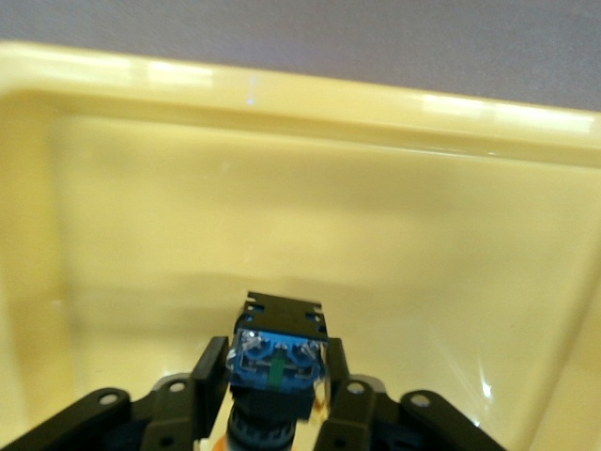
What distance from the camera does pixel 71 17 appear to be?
5.50 inches

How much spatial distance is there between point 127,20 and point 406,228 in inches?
6.00

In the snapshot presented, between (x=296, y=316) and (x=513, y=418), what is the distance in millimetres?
189

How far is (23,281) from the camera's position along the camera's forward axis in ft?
0.51

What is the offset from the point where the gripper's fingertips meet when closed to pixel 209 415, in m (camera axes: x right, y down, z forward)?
(-0.022, 0.007, -0.036)

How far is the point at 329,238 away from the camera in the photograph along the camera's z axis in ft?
0.59

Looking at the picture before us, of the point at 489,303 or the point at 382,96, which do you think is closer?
the point at 382,96

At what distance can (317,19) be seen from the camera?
148 millimetres

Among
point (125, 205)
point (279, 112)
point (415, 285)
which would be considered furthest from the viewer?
point (415, 285)

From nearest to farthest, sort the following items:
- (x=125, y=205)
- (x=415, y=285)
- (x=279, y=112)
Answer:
(x=279, y=112), (x=125, y=205), (x=415, y=285)

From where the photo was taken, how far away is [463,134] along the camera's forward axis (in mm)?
151

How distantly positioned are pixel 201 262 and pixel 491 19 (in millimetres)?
170

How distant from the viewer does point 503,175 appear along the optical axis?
7.05 inches

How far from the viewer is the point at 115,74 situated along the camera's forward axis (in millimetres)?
127

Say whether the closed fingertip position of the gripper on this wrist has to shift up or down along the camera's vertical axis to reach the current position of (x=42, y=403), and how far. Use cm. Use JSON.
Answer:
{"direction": "down", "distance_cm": 2.7}

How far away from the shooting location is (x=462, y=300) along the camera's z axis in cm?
20.1

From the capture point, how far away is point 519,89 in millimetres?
165

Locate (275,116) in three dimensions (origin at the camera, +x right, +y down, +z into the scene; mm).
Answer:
(-11, -43, 141)

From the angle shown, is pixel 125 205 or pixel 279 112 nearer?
pixel 279 112

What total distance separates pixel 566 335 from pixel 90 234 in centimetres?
26.9

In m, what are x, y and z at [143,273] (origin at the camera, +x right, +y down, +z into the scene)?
(-0.078, 0.023, 0.177)

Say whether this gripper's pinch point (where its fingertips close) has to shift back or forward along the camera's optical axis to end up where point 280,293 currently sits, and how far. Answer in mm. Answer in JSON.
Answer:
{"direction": "forward", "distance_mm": 24}

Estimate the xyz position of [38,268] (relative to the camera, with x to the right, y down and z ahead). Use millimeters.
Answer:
(-118, 18, 161)

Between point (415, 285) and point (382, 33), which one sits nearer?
point (382, 33)

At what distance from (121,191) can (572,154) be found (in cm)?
20.7

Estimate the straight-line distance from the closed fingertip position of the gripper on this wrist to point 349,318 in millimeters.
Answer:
50

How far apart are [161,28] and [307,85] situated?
6.5cm
